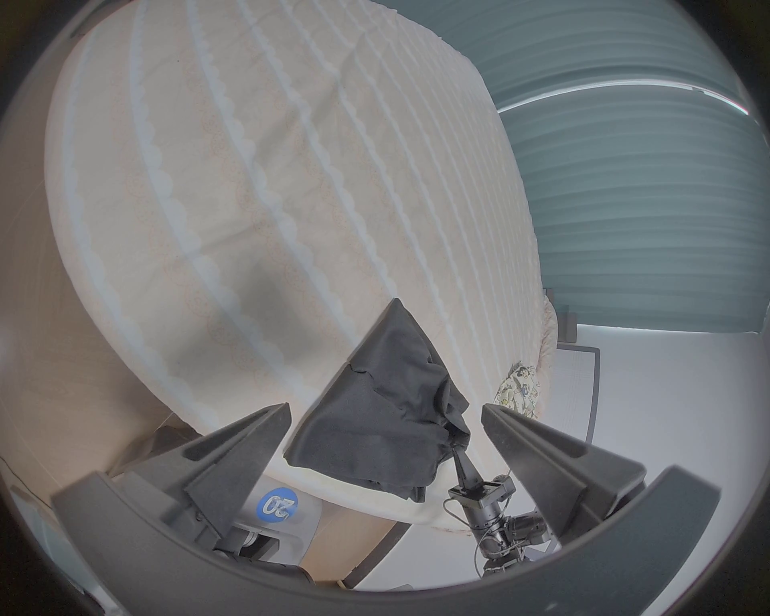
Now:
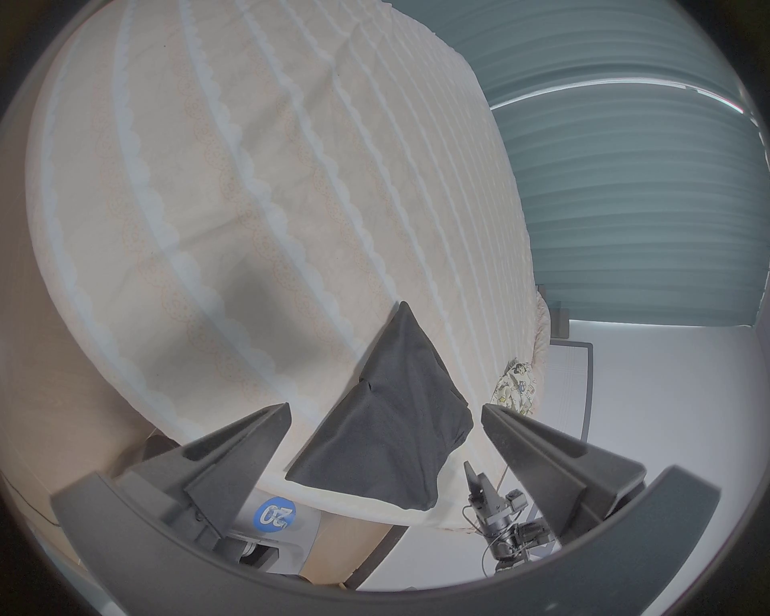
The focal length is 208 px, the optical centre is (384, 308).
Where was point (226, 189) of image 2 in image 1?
[242, 200]
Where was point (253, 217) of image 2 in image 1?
[267, 225]
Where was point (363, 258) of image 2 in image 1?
[366, 262]
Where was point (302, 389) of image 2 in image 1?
[307, 380]
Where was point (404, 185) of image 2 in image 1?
[407, 192]
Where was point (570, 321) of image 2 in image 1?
[578, 326]
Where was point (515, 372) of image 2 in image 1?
[518, 375]
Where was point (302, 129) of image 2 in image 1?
[311, 142]
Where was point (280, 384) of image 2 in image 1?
[288, 375]
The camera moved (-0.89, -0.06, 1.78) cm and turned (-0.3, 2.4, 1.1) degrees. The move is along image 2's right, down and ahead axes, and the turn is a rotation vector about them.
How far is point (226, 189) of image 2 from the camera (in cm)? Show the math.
Same point in image 1: (242, 200)
Lens distortion: too large to triangulate
Estimated depth ≈ 11.7 cm
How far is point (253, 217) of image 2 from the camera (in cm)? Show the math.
Same point in image 1: (267, 225)
Lens distortion: too large to triangulate
Estimated depth ≈ 13.4 cm
